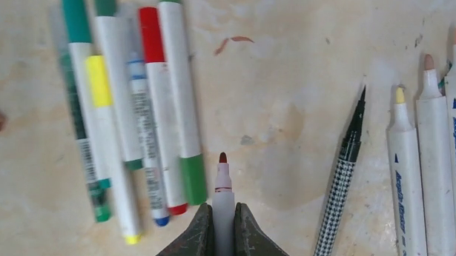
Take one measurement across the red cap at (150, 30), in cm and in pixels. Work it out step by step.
Real size ≈ 3.0 cm
Endpoints: (147, 6), (155, 61)
Size in pixels = √((155 - 147)² + (61 - 6)²) = 56 px
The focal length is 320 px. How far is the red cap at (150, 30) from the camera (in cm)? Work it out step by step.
Distance = focal length · real size / size in pixels = 320 · 3.0 / 56 = 17.1 cm
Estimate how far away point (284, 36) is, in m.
0.17
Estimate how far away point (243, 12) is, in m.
0.17
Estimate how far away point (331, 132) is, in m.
0.17
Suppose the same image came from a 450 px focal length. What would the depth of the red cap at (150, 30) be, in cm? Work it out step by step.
Distance = focal length · real size / size in pixels = 450 · 3.0 / 56 = 24.1 cm
